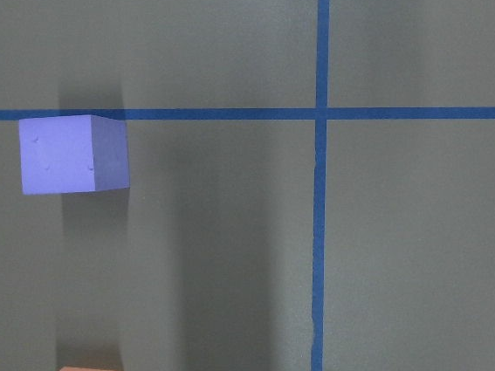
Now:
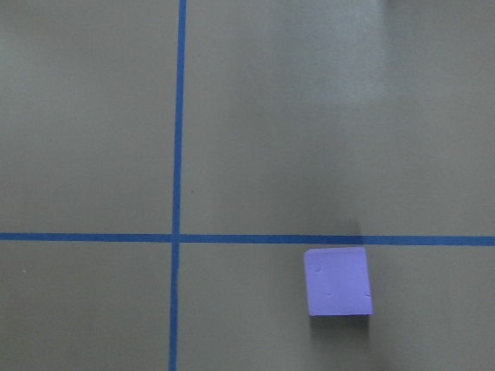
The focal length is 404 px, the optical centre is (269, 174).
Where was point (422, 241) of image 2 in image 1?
[191, 114]
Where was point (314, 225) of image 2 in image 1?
[70, 96]
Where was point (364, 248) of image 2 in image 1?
[126, 123]
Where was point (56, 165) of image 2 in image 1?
out of view
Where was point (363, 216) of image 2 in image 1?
[126, 84]
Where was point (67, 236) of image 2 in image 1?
out of view
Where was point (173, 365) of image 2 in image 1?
out of view
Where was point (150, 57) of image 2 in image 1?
out of view
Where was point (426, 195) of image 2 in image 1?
[199, 58]
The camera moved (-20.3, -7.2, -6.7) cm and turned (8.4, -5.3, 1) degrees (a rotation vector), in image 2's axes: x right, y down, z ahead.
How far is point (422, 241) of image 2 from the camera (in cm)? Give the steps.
In image 1: (191, 114)
Lens distortion: small
Corrected for the turn = (191, 114) rotated by (-8.4, 5.3, -1) degrees = (229, 175)
Disparity in x = 229 − 422 = -193 px
Pixels from centre = 229 − 269 = -40 px
Depth = (focal length × move right − pixels from centre × move ahead) / disparity = (404 × (-20.3) − (-40) × (-6.7)) / (-193) = (-8201.2 − 268) / (-193) = -8469.2 / (-193) = 43.9 cm
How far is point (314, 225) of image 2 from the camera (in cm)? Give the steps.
In image 1: (70, 96)
Lens distortion: small
Corrected for the turn = (70, 96) rotated by (-8.4, 5.3, -1) degrees = (117, 161)
Disparity in x = 117 − 314 = -197 px
Pixels from centre = 117 − 269 = -152 px
Depth = (focal length × move right − pixels from centre × move ahead) / disparity = (404 × (-20.3) − (-152) × (-6.7)) / (-197) = (-8201.2 − 1018.4) / (-197) = -9219.6 / (-197) = 46.8 cm
